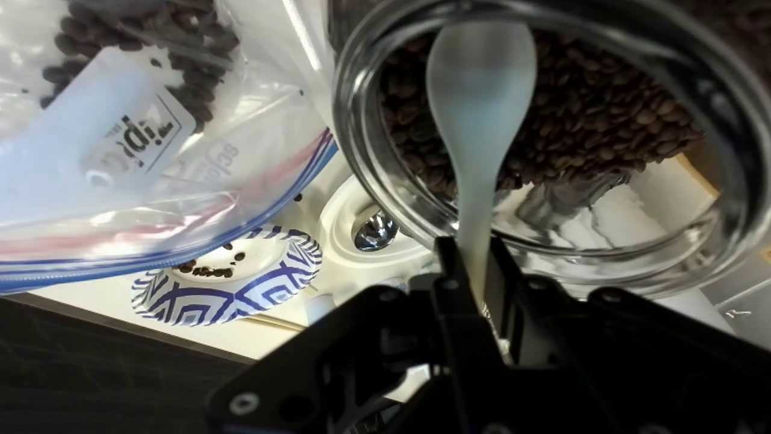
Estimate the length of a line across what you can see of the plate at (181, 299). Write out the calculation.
Real size ≈ 14.9 cm
Edges: (143, 316), (319, 246)
Apparent size = sqrt((319 - 143)^2 + (316 - 246)^2) = 189 px
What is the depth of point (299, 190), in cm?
25.2
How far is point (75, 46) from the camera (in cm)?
20.0
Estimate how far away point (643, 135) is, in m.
0.209
